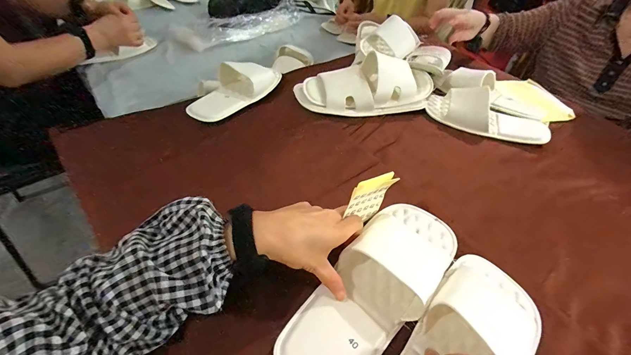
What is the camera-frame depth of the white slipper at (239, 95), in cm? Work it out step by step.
Edge pixels: (188, 115), (275, 69)
Real span across the line of sight ≈ 19.8 cm
Apparent span = √((275 − 188)² + (115 − 69)²) = 98 px
Focal length ≈ 280 px
Depth = focal length × real span / apparent span = 280 × 19.8 / 98 = 56.6 cm
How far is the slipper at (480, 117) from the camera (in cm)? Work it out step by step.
Edge pixels: (426, 101), (550, 130)
Real span across the line of sight ≈ 26.0 cm
Apparent span = √((550 − 426)² + (130 − 101)²) = 127 px
Depth = focal length × real span / apparent span = 280 × 26.0 / 127 = 57.3 cm
